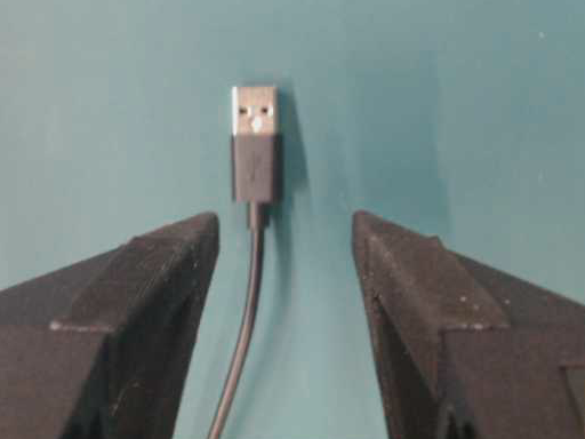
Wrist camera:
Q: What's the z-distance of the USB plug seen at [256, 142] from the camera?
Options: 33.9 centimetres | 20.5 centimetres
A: 20.5 centimetres
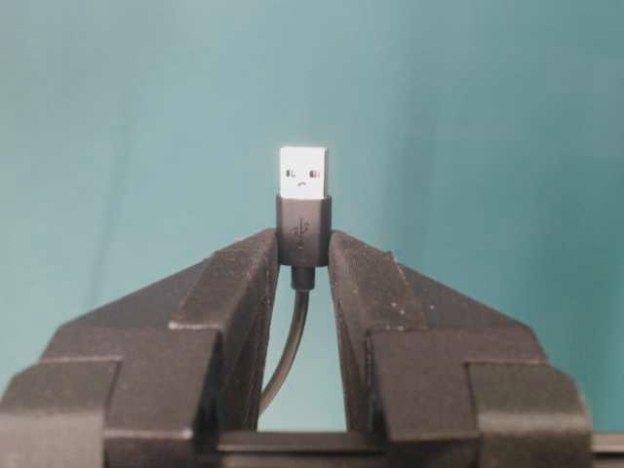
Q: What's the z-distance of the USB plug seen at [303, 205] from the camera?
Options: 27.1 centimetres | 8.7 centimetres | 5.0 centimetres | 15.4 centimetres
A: 15.4 centimetres
